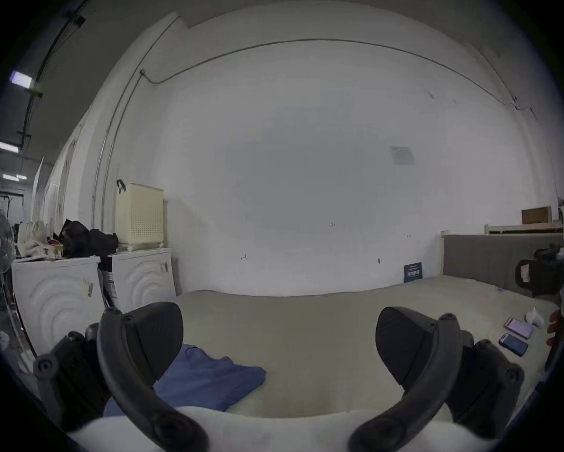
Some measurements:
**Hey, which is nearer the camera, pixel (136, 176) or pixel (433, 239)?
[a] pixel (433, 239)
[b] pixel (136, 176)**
a

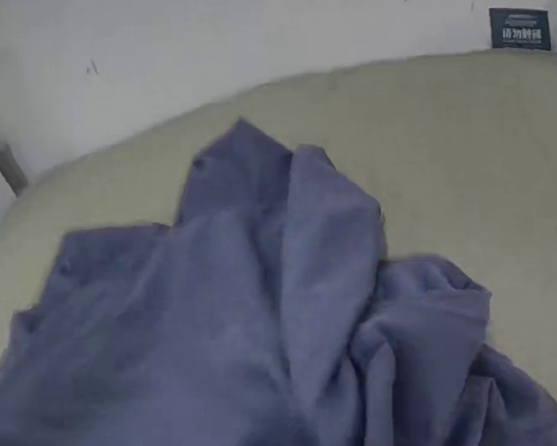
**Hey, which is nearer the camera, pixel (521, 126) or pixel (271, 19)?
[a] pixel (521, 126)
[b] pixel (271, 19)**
a

